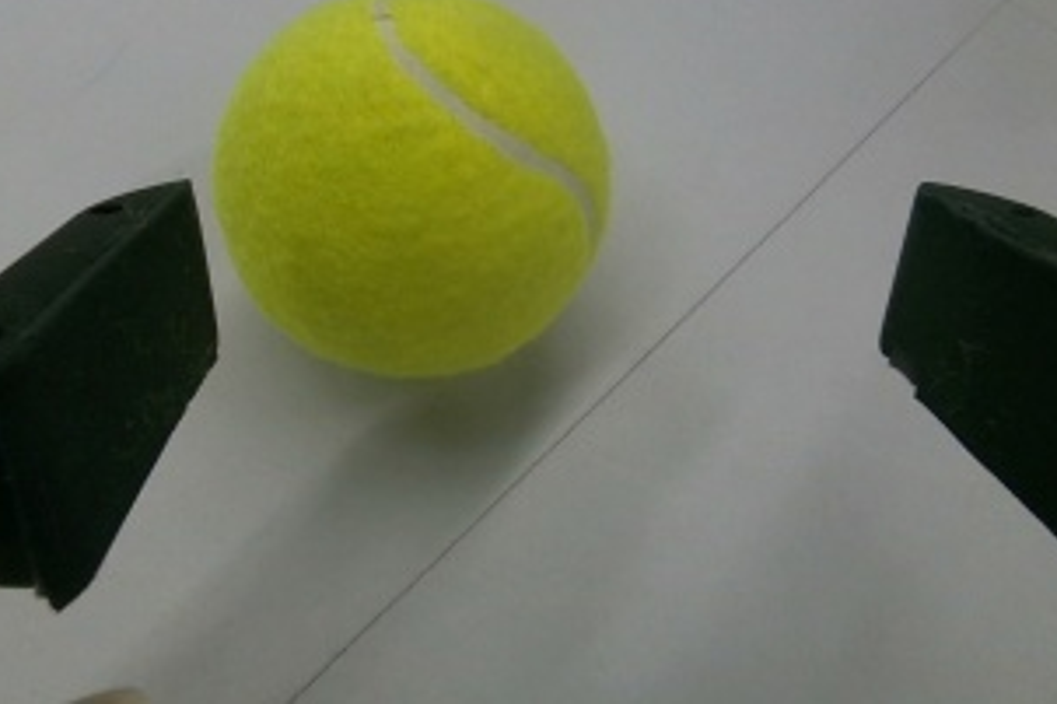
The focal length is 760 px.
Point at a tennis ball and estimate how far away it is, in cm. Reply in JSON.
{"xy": [411, 166], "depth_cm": 10.4}
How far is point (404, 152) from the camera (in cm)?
10.4
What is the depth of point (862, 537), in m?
0.144
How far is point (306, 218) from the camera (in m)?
0.107
